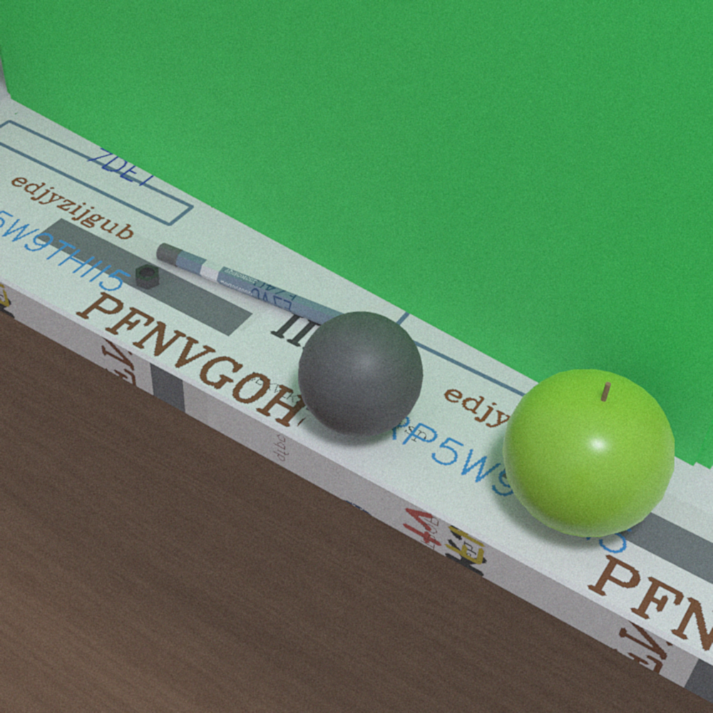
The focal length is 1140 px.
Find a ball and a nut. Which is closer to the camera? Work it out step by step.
Ball: at (360, 373), depth ≈ 52.8 cm
Nut: at (147, 272), depth ≈ 64.5 cm
Compare the depths: 52.8 < 64.5
Closer to the camera: ball
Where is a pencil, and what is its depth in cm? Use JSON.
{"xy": [245, 284], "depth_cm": 63.3}
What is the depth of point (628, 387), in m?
0.508
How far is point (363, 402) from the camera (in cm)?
53.1
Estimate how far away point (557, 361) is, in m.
0.585
